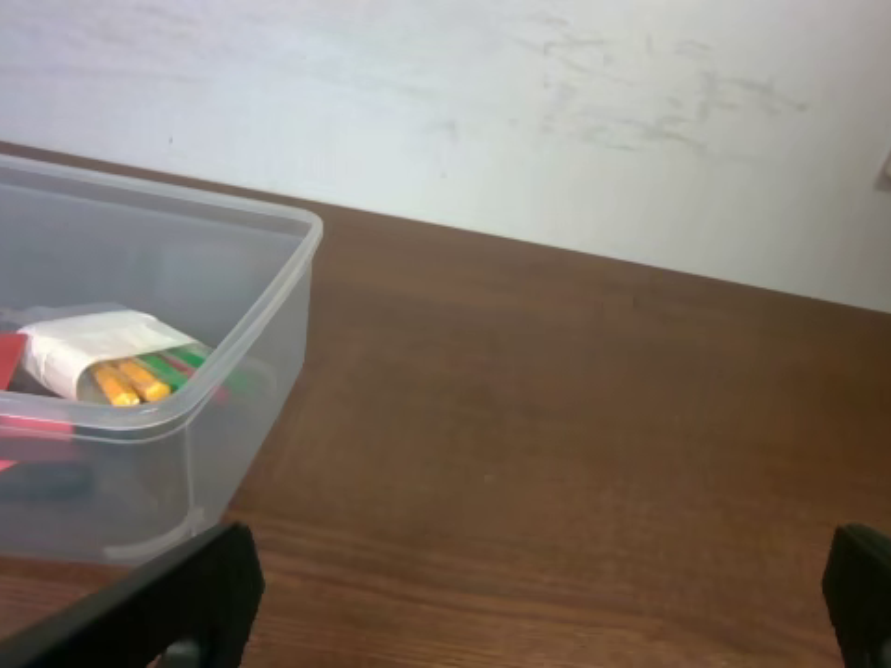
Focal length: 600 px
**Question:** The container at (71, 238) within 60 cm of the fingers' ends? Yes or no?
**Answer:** Yes

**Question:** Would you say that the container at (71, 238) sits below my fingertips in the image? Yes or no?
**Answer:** No

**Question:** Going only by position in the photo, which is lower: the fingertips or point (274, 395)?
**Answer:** The fingertips

